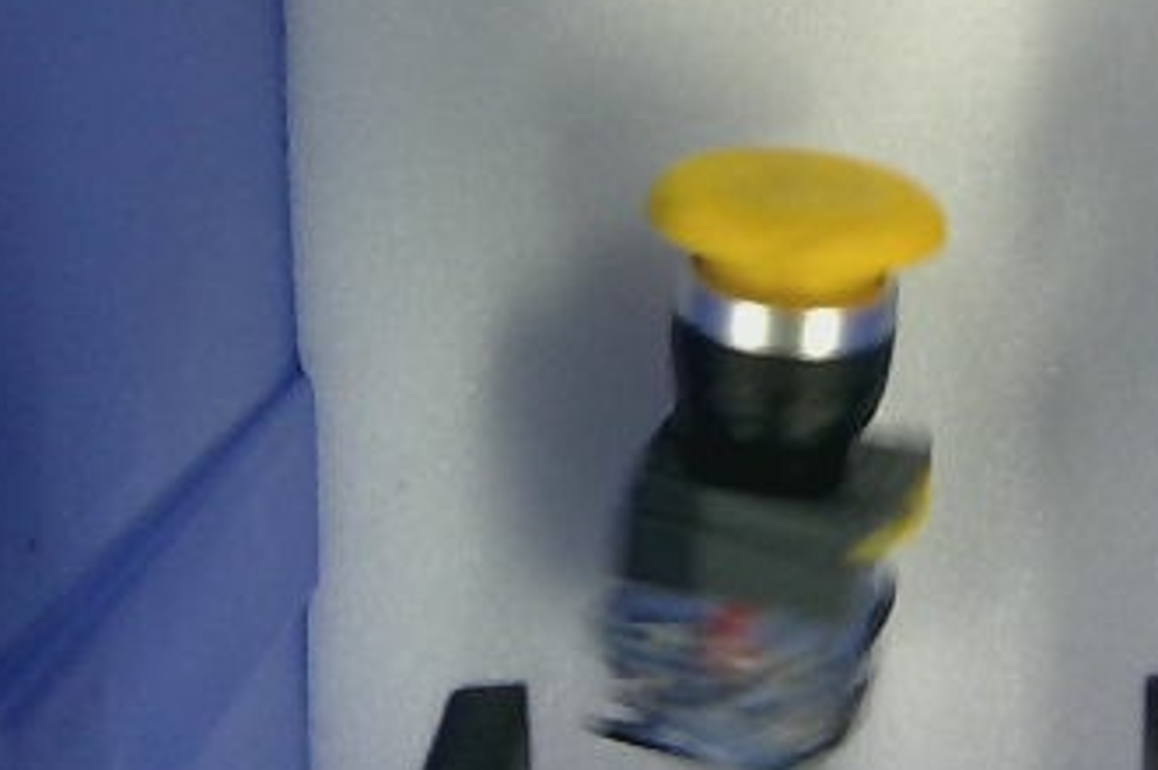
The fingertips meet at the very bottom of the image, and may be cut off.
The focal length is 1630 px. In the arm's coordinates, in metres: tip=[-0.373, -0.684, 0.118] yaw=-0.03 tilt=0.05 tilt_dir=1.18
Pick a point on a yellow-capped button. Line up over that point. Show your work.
Yellow-capped button: at (795, 229)
Where the gripper would land: (800, 599)
Offset right in the image ≈ 0.001 m
Offset up in the image ≈ 0.048 m
Image right, in the arm's axes = (cos(yaw), sin(yaw)) = (cos(-0.03), sin(-0.03)) = (1.000, -0.030)
Image up, in the arm's axes = (-sin(yaw), cos(yaw)) = (0.030, 1.000)
Move = offset right · image right + offset up · image up = 0.001 · (1.000, -0.030) + 0.048 · (0.030, 1.000) = (0.002, 0.048) m
New position = tip + move = (-0.373, -0.684) + (0.002, 0.048) = (-0.371, -0.636) m
Distance to move = √(0.002² + 0.048²) = 0.048 m
Lined up before the move (within 0.02 m)? 0.048 ≥ 0.02, so no
